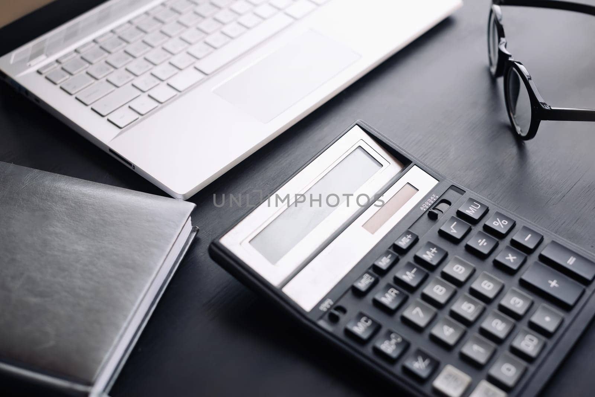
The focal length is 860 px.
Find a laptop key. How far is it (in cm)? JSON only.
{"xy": [115, 100], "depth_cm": 64.0}
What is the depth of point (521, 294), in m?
0.512
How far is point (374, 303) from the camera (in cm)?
51.6
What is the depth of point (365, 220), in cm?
55.9
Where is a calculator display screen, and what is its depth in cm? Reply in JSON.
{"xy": [315, 204], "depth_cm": 56.5}
